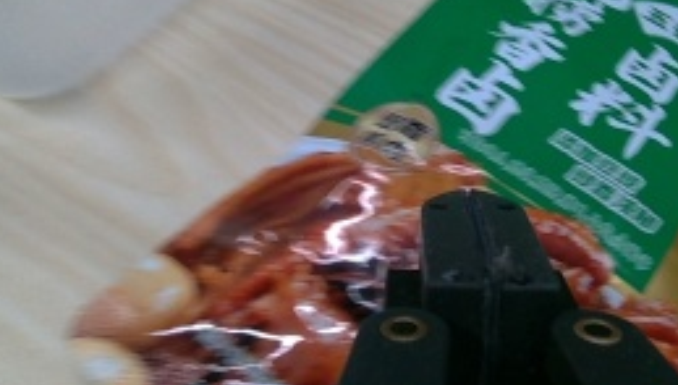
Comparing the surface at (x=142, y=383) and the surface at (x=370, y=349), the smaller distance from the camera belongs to the surface at (x=370, y=349).
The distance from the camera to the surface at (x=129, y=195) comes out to 16.5 centimetres.
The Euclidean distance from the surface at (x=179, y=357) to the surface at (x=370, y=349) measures 7.4 centimetres.
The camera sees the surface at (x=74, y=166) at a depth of 16.9 centimetres.
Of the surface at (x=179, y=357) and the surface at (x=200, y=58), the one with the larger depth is the surface at (x=200, y=58).
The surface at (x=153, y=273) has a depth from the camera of 13.8 centimetres.
